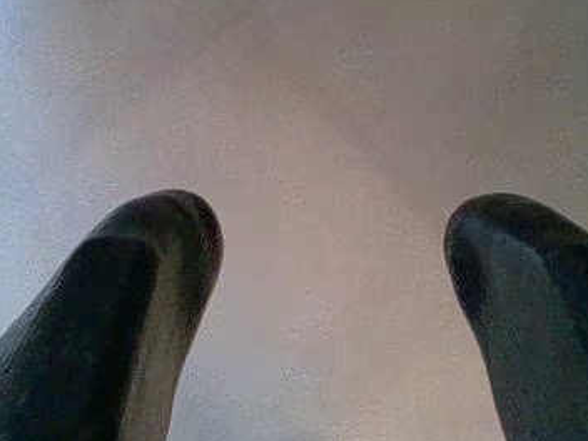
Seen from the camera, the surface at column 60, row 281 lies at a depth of 7.0 cm.
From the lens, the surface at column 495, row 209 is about 9.3 cm away.
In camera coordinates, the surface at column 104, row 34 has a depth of 73.0 cm.
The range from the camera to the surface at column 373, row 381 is 65.1 cm.
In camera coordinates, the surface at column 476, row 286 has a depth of 9.6 cm.
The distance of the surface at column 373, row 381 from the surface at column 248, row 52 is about 36.1 cm.
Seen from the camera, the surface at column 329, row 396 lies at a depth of 65.0 cm.
